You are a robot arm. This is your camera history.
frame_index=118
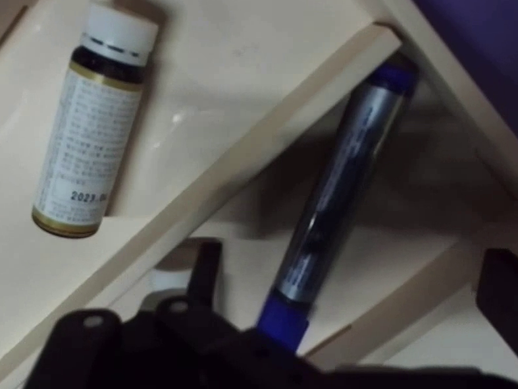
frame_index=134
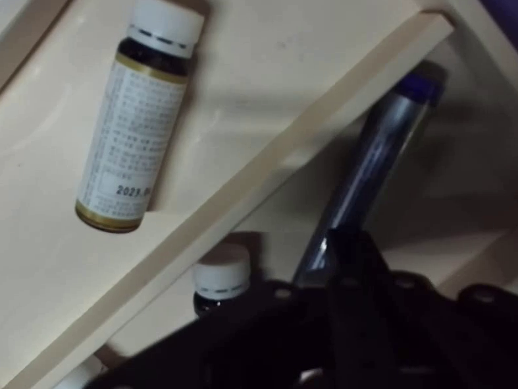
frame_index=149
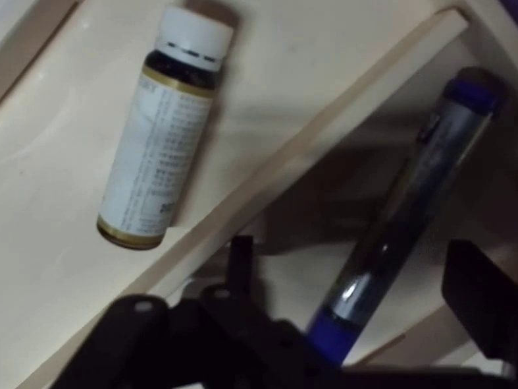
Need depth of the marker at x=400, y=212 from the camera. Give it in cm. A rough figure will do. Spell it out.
Sixteen centimetres

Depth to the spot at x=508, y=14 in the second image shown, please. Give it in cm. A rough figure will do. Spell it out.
Sixteen centimetres

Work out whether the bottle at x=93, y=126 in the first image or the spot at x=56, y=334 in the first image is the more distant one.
The bottle at x=93, y=126 in the first image

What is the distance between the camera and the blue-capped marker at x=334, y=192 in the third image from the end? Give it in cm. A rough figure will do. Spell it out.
Seventeen centimetres

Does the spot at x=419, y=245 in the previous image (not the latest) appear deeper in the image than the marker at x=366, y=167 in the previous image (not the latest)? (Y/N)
Y

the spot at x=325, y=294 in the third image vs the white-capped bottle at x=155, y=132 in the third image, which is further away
The spot at x=325, y=294 in the third image

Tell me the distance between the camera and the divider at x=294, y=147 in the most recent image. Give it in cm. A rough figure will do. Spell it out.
Seventeen centimetres

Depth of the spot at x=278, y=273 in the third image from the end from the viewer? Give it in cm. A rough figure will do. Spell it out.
Nineteen centimetres

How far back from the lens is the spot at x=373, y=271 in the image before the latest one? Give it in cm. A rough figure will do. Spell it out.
Fourteen centimetres

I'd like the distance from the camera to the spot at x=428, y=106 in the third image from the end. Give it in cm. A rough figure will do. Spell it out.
Seventeen centimetres

